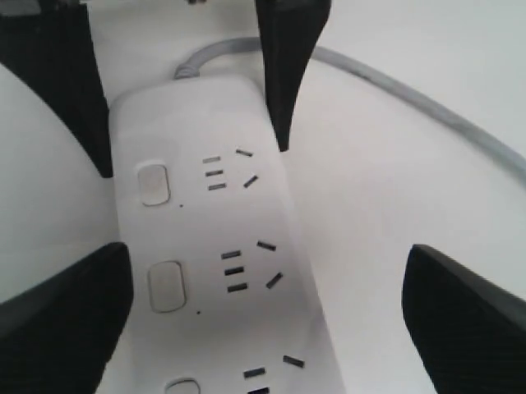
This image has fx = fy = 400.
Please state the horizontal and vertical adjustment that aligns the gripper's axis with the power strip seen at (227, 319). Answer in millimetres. left by 14 mm, down by 26 mm
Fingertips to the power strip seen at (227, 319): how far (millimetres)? 36 mm
